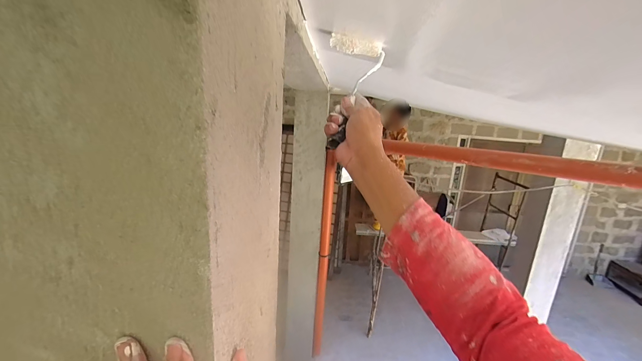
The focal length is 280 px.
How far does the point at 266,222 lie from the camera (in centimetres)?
36.2

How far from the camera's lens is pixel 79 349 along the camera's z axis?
0.223 metres

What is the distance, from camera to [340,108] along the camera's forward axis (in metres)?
0.450

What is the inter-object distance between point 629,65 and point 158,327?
0.854m

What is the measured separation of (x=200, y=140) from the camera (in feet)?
0.573

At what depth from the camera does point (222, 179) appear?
0.206m

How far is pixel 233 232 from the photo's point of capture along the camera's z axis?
0.783 feet

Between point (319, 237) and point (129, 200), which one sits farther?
point (319, 237)

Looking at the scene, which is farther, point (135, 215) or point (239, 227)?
point (239, 227)

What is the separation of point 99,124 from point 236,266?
0.152 meters

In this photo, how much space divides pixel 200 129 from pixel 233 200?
0.077m

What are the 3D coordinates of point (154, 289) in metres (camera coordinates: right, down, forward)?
(-0.123, 0.080, 0.204)

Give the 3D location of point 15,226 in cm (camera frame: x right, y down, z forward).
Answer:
(-21.6, 3.2, 19.6)

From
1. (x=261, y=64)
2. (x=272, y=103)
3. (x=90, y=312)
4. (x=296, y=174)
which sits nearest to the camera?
(x=90, y=312)

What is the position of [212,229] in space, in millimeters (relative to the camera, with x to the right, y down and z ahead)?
(-76, 34, 194)

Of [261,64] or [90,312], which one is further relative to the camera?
[261,64]

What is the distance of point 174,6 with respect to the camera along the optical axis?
0.155 metres

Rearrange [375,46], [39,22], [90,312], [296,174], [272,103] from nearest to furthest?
[39,22] → [90,312] → [272,103] → [375,46] → [296,174]

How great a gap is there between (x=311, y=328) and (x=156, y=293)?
2272mm

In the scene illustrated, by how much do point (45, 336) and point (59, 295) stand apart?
0.046m

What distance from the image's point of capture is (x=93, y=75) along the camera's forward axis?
0.168 m

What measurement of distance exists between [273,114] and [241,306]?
0.729 ft

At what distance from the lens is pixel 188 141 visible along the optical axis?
0.175 meters
